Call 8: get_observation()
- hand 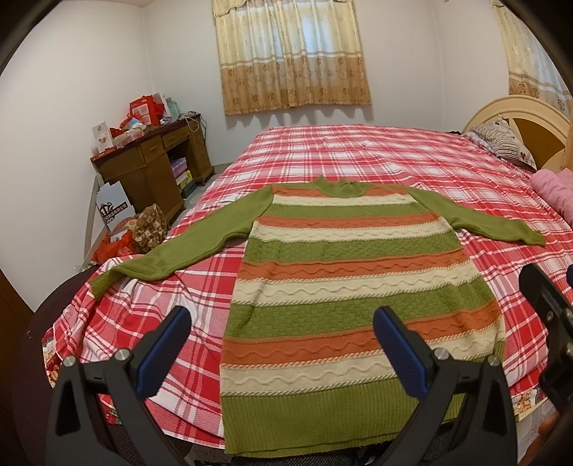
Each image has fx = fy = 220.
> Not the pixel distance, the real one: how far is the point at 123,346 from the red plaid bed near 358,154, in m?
0.872 m
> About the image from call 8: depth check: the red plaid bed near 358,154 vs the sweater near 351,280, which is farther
the red plaid bed
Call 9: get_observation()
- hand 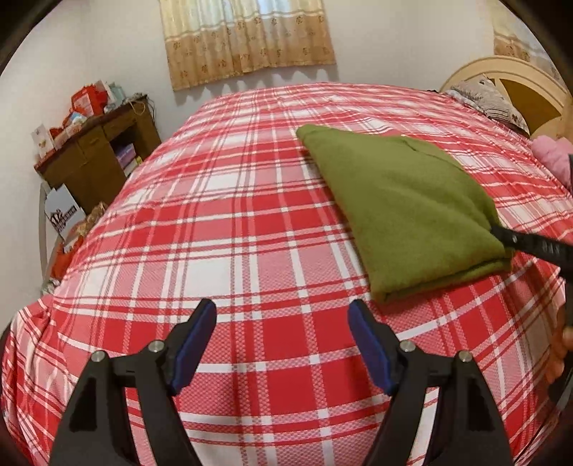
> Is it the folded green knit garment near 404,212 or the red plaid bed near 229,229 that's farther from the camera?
the red plaid bed
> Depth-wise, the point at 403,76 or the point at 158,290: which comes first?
the point at 158,290
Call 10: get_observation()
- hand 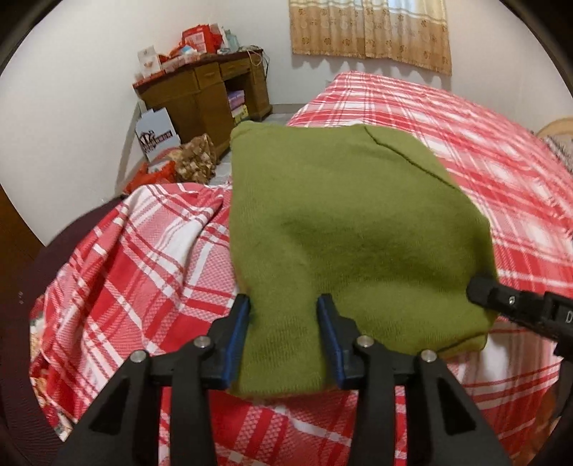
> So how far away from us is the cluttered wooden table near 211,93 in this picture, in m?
1.165 m
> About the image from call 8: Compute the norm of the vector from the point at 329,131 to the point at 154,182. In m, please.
1.285 m
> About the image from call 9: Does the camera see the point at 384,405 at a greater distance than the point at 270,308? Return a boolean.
false
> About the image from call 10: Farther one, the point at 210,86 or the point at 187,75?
the point at 210,86
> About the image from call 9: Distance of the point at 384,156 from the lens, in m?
0.220 m
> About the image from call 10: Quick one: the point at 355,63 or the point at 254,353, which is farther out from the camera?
the point at 355,63
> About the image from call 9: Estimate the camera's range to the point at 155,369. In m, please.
0.060 m
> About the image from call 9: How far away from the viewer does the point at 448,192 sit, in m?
0.164 m
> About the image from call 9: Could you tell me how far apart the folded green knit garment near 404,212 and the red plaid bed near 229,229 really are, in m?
0.180 m
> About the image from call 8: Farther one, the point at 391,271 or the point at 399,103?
the point at 399,103
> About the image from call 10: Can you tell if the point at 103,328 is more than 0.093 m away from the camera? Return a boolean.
true
